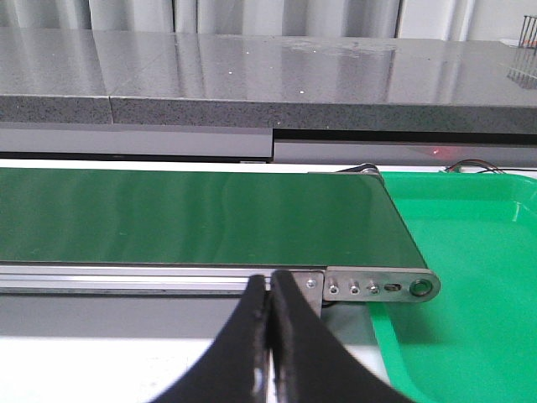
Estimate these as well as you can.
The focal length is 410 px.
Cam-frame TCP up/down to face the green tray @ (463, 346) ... Down.
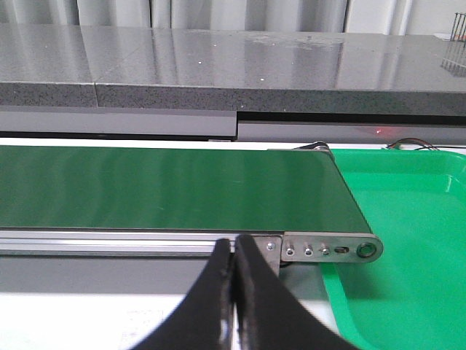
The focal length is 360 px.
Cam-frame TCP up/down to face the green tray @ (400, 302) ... Down.
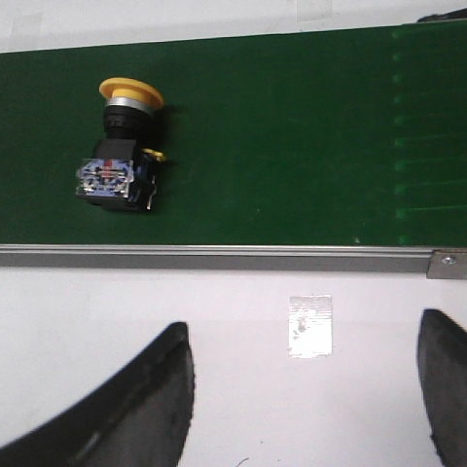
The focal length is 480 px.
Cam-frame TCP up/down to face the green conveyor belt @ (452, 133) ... Up.
